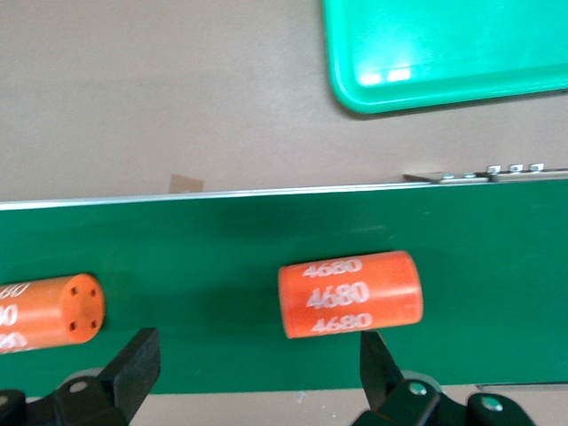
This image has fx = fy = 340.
Q1. how far forward must the claw go to be level with the orange cylinder near (358,293)
(1) 4.1 centimetres
(2) 2.3 centimetres
A1. (1) 4.1 centimetres

Q2. how far forward must the claw go to be level with the green tray near (411,53)
(1) 13.1 centimetres
(2) 26.4 centimetres
A2. (1) 13.1 centimetres

Q3. how far left or right do the fingers have to go to be in line with the orange cylinder near (358,293)
(1) right by 5.4 centimetres
(2) left by 5.4 centimetres
A3. (1) right by 5.4 centimetres

Q4. Please tell me if, in the camera image, the end effector must shift up or down to be aimed at the green tray near (411,53).
(1) down
(2) up
A4. (2) up

Q5. Is the gripper currently to the right of the green tray near (411,53), so that it must move left?
(1) No
(2) Yes
A5. (1) No

